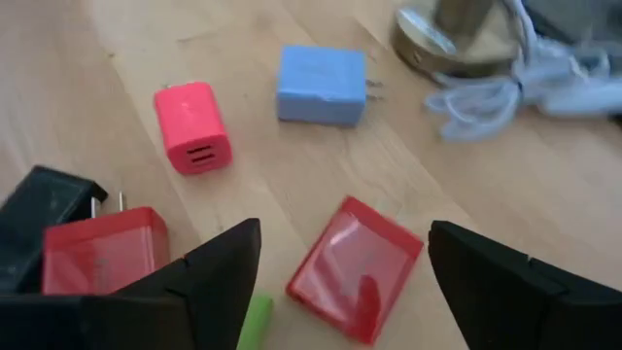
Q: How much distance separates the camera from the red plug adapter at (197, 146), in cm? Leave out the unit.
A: 16.2
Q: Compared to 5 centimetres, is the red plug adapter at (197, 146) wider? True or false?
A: False.
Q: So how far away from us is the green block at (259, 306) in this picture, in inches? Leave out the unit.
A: 5.3
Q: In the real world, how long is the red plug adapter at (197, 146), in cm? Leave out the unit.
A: 4.7
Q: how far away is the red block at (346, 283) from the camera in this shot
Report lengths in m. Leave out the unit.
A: 0.138
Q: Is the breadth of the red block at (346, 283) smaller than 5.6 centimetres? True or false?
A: True.
